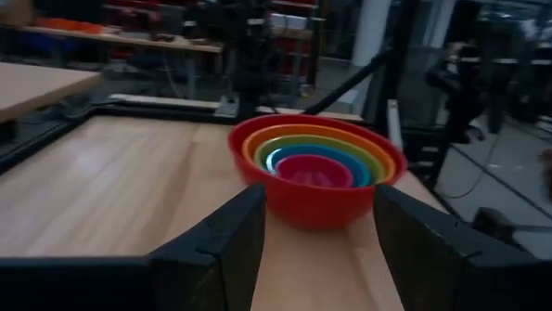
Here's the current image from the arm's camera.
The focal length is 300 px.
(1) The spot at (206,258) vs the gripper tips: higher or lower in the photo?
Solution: Lower
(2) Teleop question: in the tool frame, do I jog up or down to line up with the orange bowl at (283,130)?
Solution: Down
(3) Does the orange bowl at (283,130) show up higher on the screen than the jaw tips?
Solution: Yes
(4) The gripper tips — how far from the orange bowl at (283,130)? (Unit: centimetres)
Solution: About 41.1 cm
